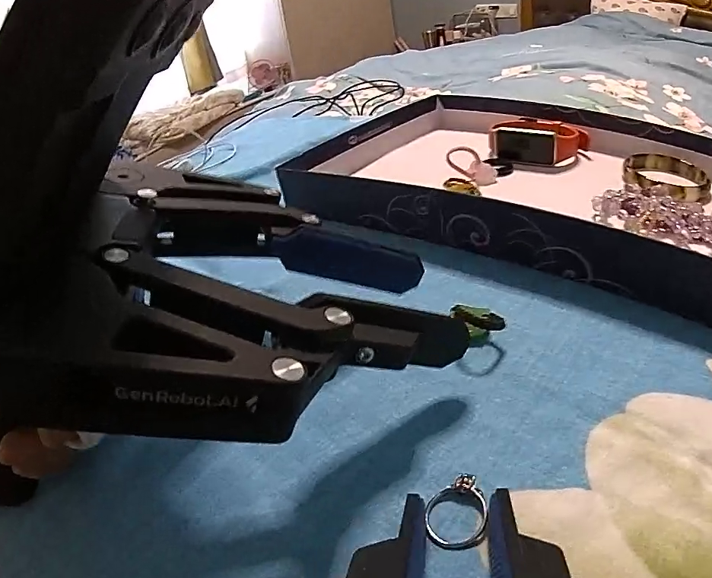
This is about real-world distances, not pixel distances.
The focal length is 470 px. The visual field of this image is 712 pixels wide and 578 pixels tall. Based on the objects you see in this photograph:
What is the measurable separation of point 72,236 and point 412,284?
5.02 inches

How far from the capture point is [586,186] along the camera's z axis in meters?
0.26

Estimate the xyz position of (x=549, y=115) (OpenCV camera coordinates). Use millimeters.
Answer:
(143, -144, 332)

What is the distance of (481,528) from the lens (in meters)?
0.11

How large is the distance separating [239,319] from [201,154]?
1.531 ft

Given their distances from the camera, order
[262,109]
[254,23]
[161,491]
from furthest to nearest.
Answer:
[254,23] > [262,109] > [161,491]

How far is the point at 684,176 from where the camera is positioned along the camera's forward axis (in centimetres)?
26.3

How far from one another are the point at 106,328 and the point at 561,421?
0.13m

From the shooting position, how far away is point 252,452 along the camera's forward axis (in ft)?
0.50

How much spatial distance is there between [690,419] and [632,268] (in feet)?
0.23

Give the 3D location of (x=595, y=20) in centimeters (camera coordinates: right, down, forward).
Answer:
(89.8, -121.3, 156.5)

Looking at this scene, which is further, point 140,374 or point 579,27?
point 579,27

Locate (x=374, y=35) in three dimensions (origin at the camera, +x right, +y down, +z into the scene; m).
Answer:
(0.032, -1.625, 2.667)

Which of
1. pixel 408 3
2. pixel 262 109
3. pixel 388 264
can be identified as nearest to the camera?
pixel 388 264

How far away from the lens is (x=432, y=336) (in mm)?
140

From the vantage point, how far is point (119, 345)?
86 mm

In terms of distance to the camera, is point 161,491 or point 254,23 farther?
point 254,23

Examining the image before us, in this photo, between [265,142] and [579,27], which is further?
[579,27]

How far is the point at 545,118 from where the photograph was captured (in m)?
0.34

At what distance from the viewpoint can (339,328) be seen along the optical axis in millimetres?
115

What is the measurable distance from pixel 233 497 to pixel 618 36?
1.96 metres

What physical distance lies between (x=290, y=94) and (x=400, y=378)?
3.727 feet

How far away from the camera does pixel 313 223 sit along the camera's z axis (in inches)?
6.76
